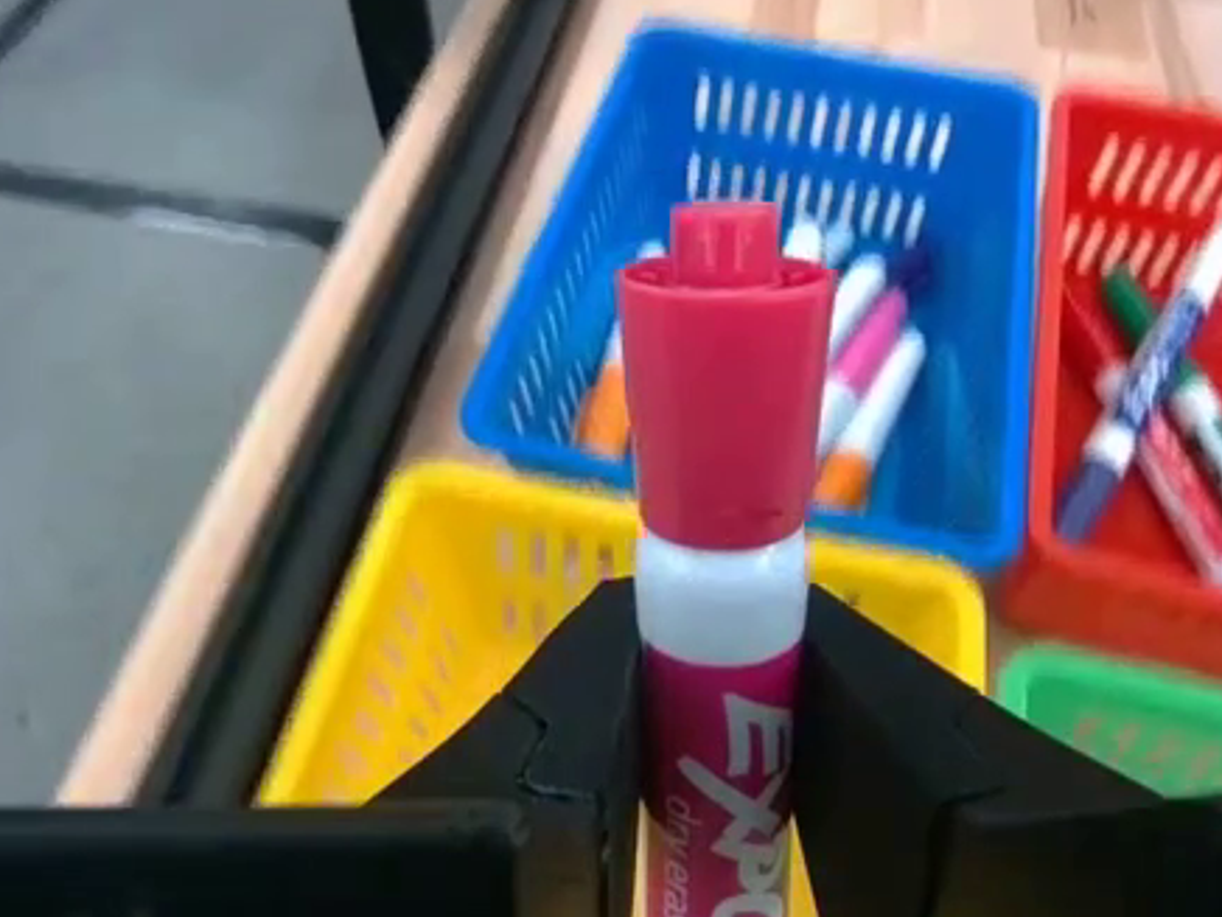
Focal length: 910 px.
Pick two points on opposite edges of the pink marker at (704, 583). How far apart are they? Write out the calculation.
True size ≈ 1.6 cm
Opposite edges: (634, 583), (805, 583)
Size in the image = 805 - 634 = 171 px
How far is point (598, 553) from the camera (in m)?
0.181
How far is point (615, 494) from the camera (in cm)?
18.0
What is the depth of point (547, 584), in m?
0.192
